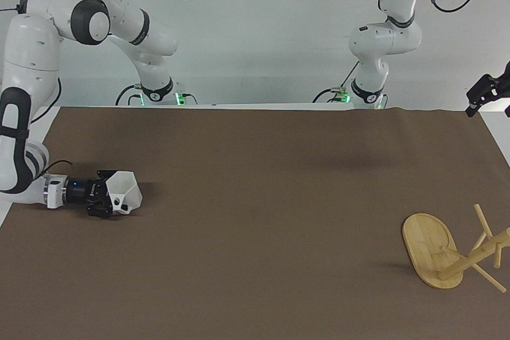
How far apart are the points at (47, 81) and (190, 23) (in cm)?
99.0
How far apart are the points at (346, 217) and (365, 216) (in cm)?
5.9
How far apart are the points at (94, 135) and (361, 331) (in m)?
1.030
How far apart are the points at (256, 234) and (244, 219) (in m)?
0.059
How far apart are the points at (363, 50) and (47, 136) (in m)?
1.121
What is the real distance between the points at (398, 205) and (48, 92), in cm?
100.1
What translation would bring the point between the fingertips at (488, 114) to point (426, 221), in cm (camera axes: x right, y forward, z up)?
-1.8, 23.6, -27.2
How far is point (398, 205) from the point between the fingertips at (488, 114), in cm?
36.9
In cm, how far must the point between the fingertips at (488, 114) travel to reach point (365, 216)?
41.0
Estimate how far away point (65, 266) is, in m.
0.884
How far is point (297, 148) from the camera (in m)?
1.138
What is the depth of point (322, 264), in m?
0.900
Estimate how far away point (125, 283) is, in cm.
86.2
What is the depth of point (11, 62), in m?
0.749
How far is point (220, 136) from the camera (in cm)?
116.7
